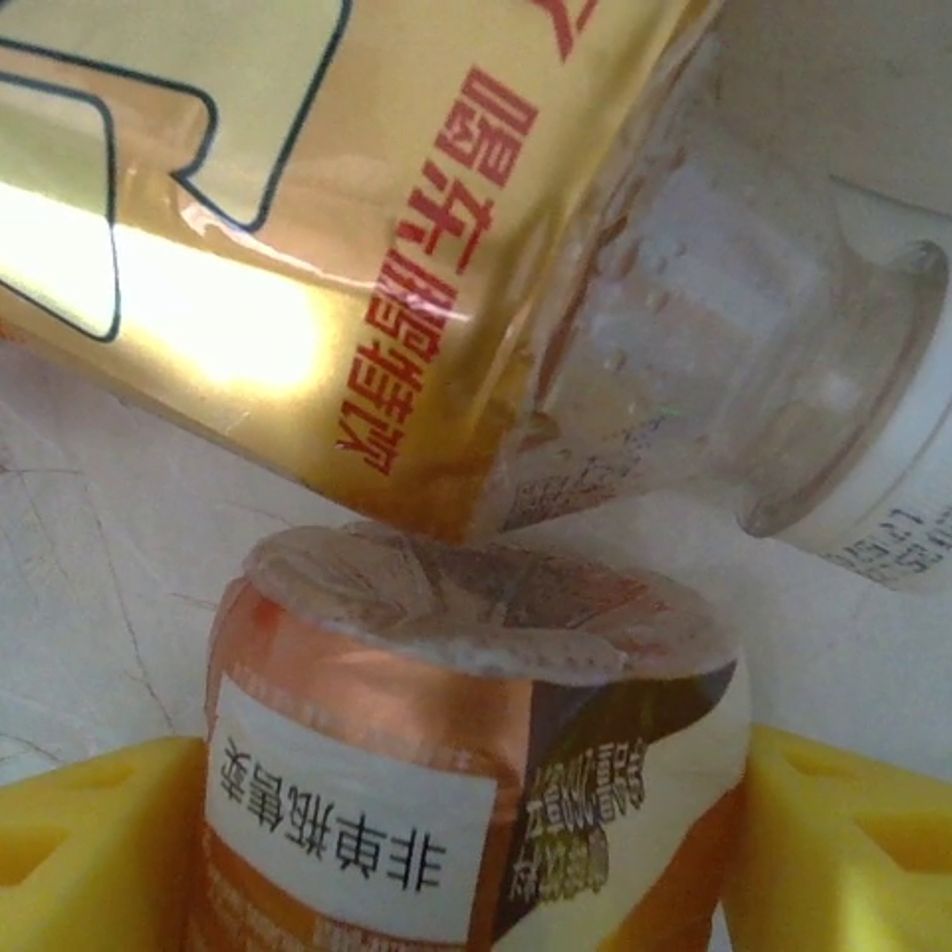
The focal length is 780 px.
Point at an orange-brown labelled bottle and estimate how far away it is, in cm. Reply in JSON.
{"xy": [480, 748], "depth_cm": 6.0}
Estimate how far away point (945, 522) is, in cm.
6.7
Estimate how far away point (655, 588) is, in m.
0.10
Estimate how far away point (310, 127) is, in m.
0.05
